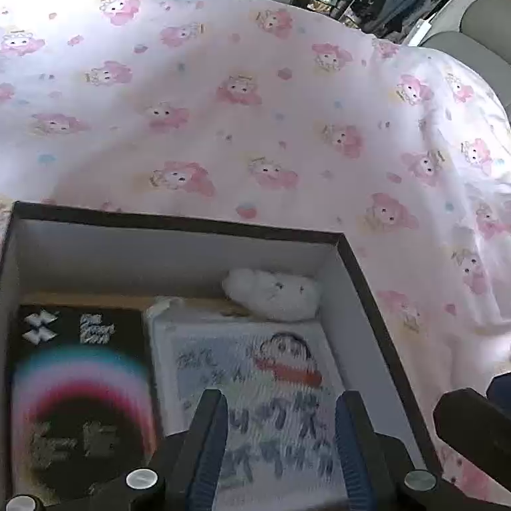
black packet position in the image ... (81, 395)
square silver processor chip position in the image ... no square silver processor chip in this image
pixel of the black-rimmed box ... (175, 226)
